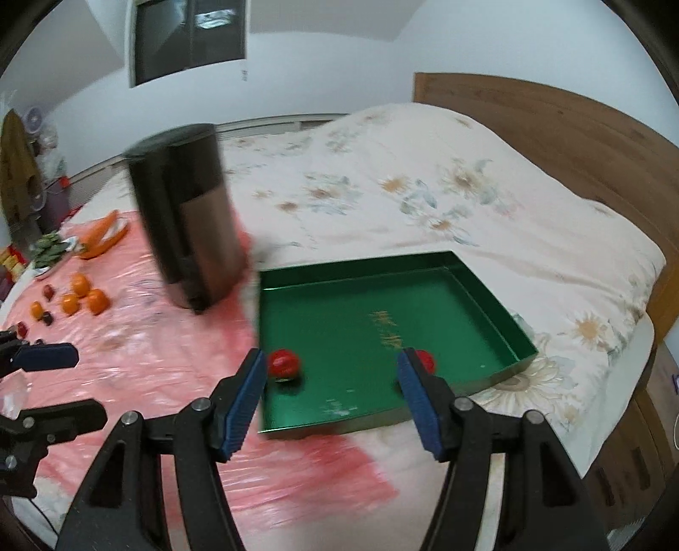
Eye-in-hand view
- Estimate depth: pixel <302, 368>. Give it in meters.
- around 0.260 meters
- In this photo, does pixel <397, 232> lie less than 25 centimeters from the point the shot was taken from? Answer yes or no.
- no
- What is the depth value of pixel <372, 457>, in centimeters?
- around 18.2 centimeters
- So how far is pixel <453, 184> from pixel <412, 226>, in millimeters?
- around 227 millimeters
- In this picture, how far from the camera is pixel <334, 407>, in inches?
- around 8.9 inches
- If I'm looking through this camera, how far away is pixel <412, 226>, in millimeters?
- around 484 millimeters
